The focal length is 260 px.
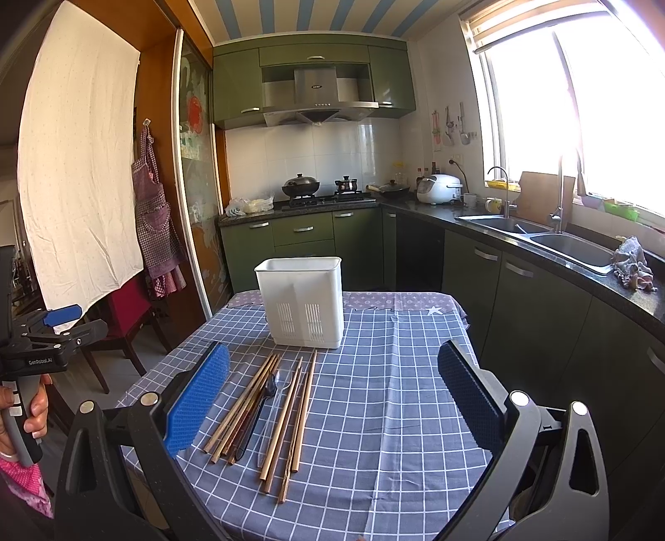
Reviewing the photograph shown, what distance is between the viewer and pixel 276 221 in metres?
1.89

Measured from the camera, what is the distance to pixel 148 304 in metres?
1.36

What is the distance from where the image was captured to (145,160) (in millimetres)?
1063

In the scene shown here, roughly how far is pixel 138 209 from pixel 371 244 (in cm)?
171.7

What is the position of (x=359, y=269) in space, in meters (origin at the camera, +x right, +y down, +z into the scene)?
(0.243, -0.048, 2.145)

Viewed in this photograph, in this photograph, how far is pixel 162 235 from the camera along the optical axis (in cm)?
119.9

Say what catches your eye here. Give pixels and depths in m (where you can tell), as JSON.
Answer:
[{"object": "white slotted utensil holder", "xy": [302, 302], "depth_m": 0.430}, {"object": "blue checked tablecloth", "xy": [387, 400], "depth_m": 0.329}, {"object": "clear plastic spoon", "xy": [276, 403]}, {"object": "sink", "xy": [538, 239]}]

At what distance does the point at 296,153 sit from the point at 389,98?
100.1cm

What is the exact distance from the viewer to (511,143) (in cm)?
116.3

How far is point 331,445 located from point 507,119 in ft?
6.12

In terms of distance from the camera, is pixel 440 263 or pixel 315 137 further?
pixel 315 137

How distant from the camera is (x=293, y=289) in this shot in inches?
16.66

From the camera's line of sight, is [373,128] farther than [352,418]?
Yes

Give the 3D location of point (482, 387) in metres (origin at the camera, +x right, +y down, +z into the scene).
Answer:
(0.052, 0.039, 0.071)

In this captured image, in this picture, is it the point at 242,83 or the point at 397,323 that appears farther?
the point at 242,83

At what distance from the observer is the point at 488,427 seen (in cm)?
6.1

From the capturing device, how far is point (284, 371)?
1.347 ft

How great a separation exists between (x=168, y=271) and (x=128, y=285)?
0.27 metres
